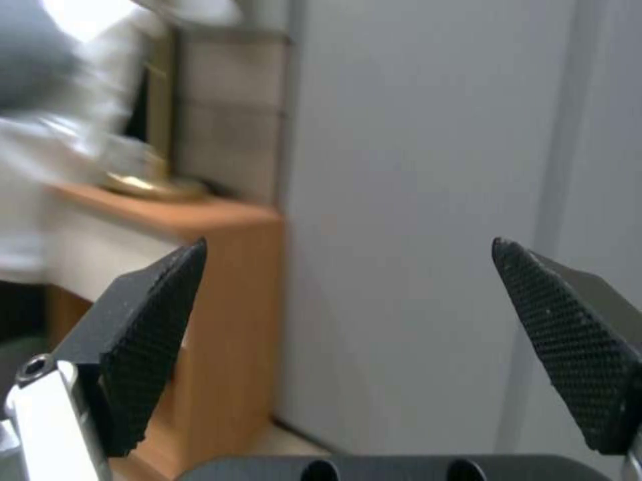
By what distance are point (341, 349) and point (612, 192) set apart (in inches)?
22.32

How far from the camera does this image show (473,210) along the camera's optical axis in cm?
63.7

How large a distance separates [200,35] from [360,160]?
0.508 metres

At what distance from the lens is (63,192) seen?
2.140 ft

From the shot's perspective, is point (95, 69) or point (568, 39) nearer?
point (568, 39)

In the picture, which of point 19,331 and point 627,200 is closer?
point 627,200

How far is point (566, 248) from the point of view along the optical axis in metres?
0.576

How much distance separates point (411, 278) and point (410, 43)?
0.362m

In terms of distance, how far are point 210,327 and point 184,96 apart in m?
0.541

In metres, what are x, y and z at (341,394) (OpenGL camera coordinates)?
(0.048, -0.286, -0.797)

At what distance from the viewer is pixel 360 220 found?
73.3 cm

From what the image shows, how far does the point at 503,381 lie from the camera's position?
25.38 inches

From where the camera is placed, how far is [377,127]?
0.695m

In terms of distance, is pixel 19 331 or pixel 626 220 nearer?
pixel 626 220

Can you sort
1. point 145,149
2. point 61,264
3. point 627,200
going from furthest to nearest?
point 145,149 > point 61,264 > point 627,200

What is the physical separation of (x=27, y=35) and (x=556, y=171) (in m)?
1.022

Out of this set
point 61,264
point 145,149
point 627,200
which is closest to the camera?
point 627,200

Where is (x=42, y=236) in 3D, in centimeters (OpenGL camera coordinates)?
(-59.5, 0.4, -68.7)

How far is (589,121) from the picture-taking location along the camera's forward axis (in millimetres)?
544

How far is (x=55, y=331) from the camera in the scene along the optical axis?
742 mm

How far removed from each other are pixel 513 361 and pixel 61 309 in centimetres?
97.2

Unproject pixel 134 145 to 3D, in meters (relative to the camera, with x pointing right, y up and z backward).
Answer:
(-0.499, 0.188, -0.861)

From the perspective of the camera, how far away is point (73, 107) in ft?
2.392
